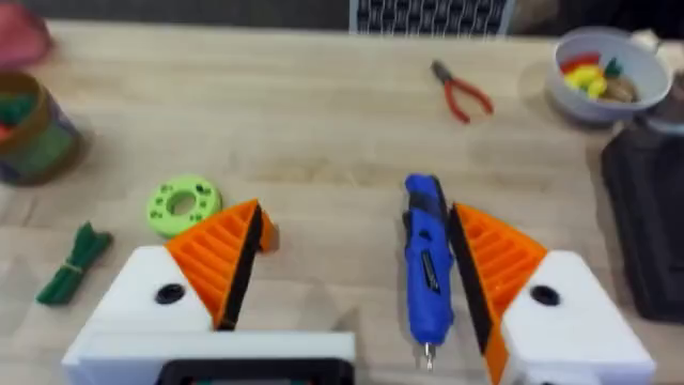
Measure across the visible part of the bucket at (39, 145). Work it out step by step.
Actual size ≈ 13.1 cm
Edges: (40, 83), (40, 182)
Apparent size = 182 − 83 = 99 px
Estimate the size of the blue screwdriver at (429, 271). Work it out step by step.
Actual size ≈ 20.6 cm
Edges: (425, 176), (434, 356)
Apparent size = √((434 − 425)² + (356 − 176)²) = 180 px
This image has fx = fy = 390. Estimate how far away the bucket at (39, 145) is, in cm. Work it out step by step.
Depth = focal length × actual size / apparent size = 390 × 13.1 / 99 = 51.6 cm
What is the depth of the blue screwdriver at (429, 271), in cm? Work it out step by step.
Depth = focal length × actual size / apparent size = 390 × 20.6 / 180 = 44.6 cm
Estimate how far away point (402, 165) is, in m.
0.541
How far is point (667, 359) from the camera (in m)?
0.410
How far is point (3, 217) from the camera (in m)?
0.513
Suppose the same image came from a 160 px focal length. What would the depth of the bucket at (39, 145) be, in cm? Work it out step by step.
Depth = focal length × actual size / apparent size = 160 × 13.1 / 99 = 21.2 cm
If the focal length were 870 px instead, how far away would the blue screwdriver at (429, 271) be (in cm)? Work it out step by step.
Depth = focal length × actual size / apparent size = 870 × 20.6 / 180 = 99.6 cm
